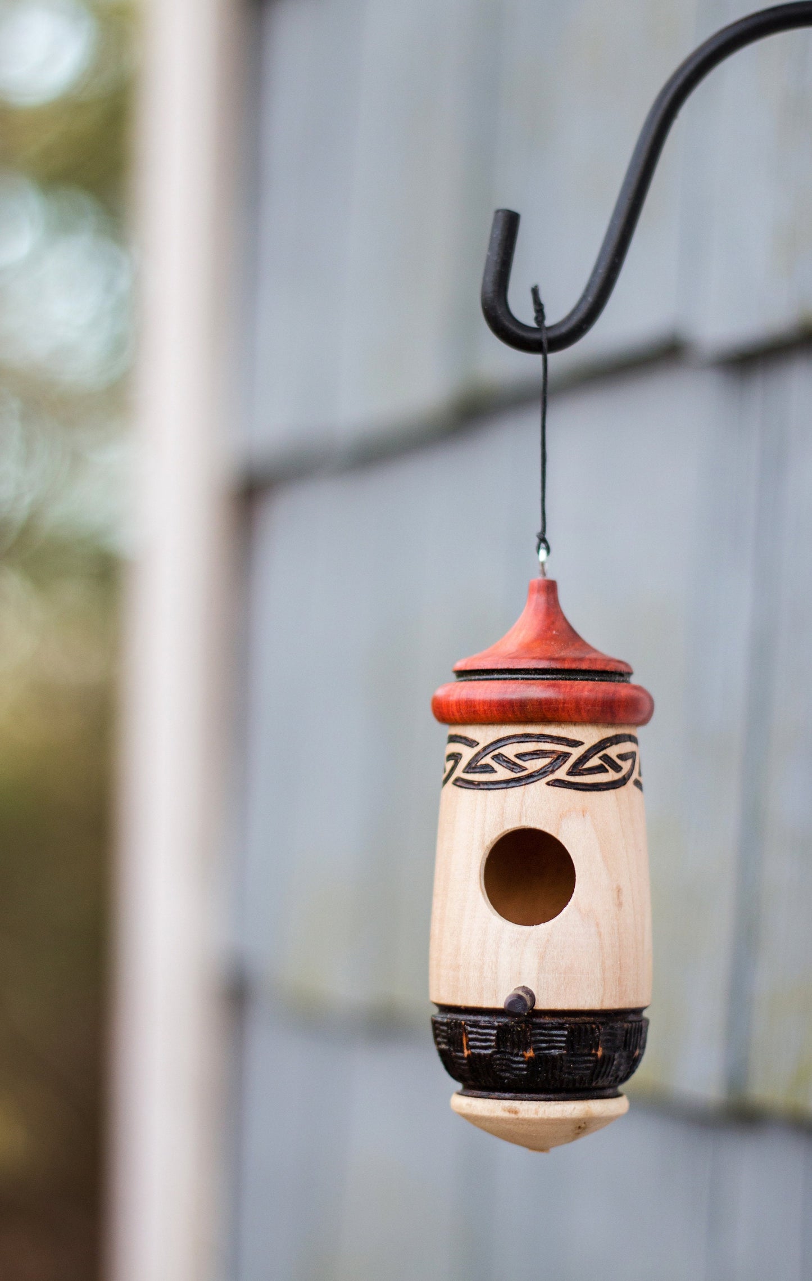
| camera range to the pointed wooden base | 657 millimetres |
| the dark burned basketweave band at (539, 1052) distance from the black hanging wire at (543, 495) | 170 millimetres |
| farther target (the dark burned basketweave band at (539, 1052), the point at (711, 881)) | the point at (711, 881) |
| distance from camera to the light wood body at (593, 911) | 665 millimetres |
| camera-nearest of the point at (732, 1000) and the black hanging wire | the black hanging wire |
| estimated 3D distance, the light wood body at (593, 911) to the pointed wooden base at (539, 1118) | 65 millimetres |
